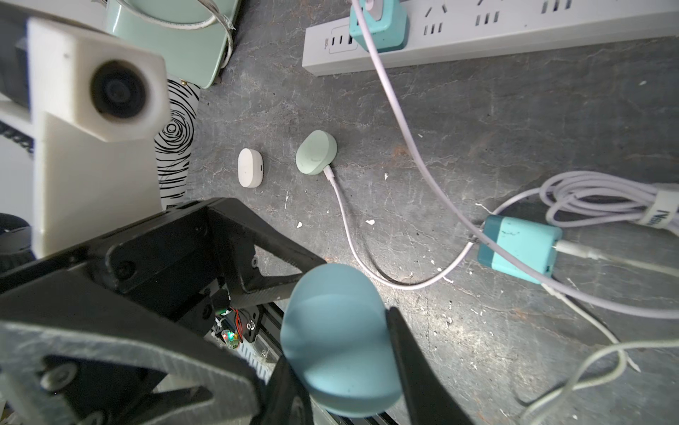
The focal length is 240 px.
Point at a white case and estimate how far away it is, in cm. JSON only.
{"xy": [250, 167], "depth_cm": 40.1}
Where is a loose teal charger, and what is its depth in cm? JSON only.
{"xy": [517, 249], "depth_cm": 19.2}
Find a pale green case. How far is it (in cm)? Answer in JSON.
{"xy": [316, 151], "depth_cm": 32.7}
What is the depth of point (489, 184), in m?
0.235
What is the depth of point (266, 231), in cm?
12.7
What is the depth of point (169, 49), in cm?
45.0
